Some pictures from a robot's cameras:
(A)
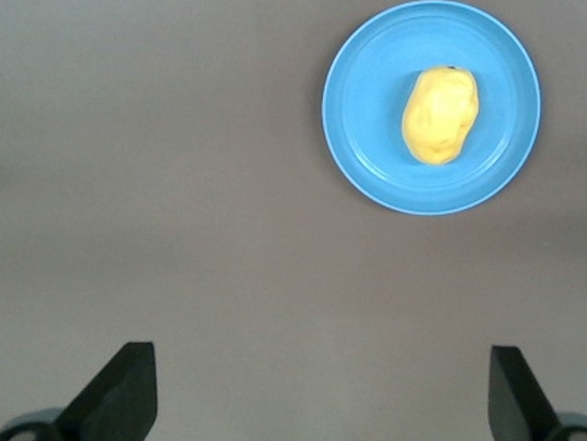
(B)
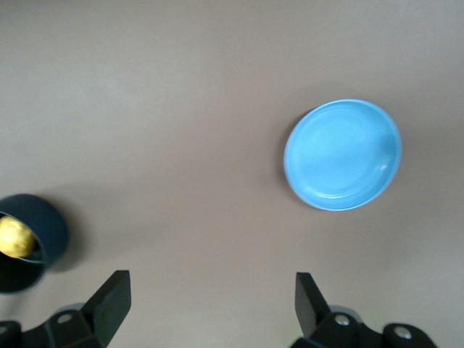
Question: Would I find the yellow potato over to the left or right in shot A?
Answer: right

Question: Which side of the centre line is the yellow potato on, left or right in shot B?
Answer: left

